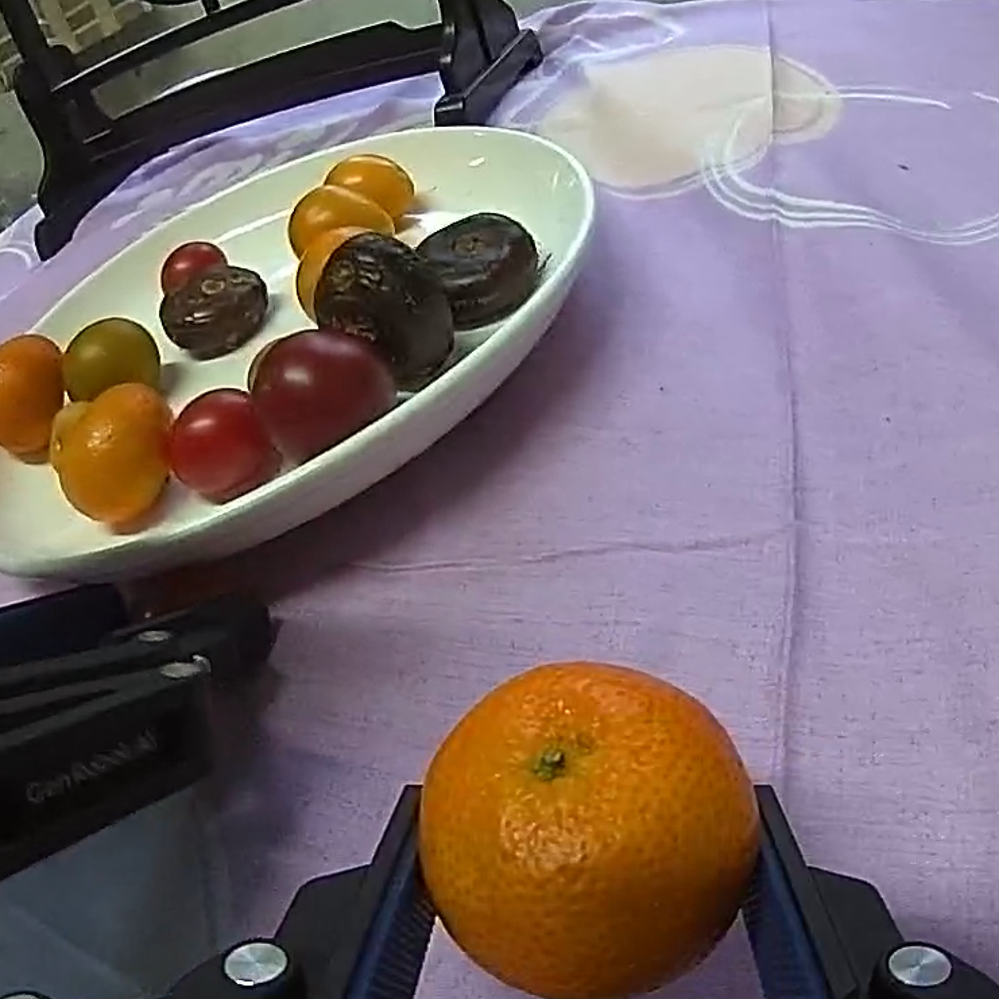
How much distance separates the camera from the big orange seen at 589,813? Tell me briefly.

Maybe 9.1cm.

Set the gripper width for the big orange seen at 589,813: how wide is it? Tell me briefly.

About 4.2cm across.

whats closer to the camera the red cherry tomato seen at 320,387 or the plate
Tell me briefly.

Closer: the red cherry tomato

